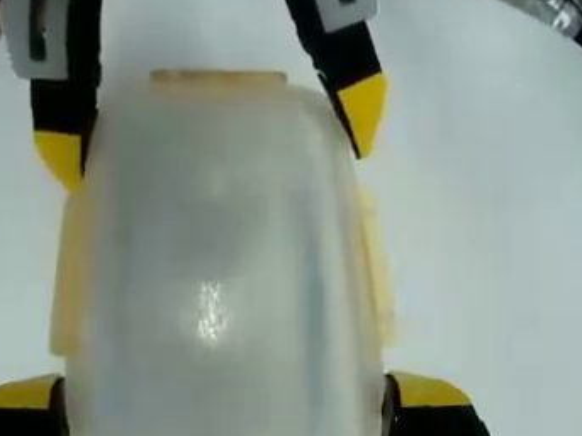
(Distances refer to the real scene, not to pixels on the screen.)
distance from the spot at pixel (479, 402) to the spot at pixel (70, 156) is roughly 27 centimeters
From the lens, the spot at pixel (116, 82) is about 22 centimeters away.
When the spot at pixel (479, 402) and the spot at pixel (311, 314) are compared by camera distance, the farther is the spot at pixel (479, 402).
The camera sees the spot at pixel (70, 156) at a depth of 12 centimeters.
